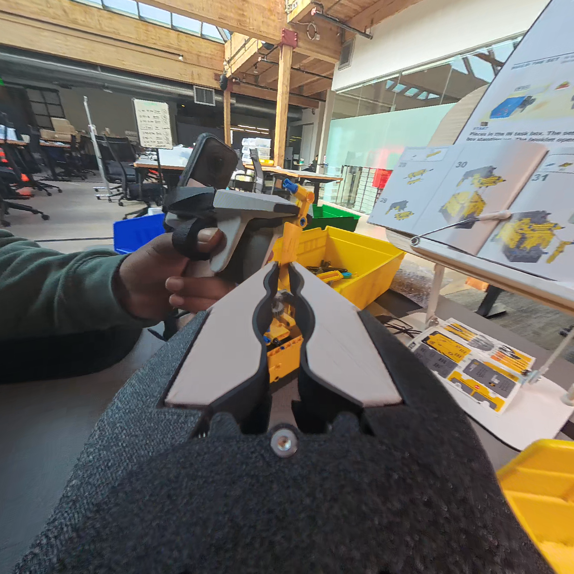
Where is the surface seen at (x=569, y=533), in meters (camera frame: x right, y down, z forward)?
(0.214, 0.186, 0.182)

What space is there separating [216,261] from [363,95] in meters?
6.330

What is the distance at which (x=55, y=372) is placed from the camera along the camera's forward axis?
0.276 m

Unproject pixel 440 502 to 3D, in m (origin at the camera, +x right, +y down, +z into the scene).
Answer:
(0.028, 0.039, 0.044)

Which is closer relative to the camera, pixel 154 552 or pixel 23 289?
pixel 154 552

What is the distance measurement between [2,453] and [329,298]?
0.320m

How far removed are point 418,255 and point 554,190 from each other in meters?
0.139

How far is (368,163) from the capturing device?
16.196 feet

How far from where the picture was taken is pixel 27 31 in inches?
181.99

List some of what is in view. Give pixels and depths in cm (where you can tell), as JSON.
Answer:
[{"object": "yellow bin", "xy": [372, 267]}, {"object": "open instruction booklet", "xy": [465, 198], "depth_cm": 28.9}]

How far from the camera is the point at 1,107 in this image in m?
4.379

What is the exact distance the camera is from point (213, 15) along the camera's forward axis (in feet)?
13.030

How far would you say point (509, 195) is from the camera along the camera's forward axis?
0.265 m

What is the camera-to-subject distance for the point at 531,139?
269 millimetres

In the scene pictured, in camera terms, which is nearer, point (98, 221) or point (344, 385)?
point (344, 385)

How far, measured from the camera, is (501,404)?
0.292 metres

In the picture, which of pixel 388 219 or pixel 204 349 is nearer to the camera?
pixel 204 349
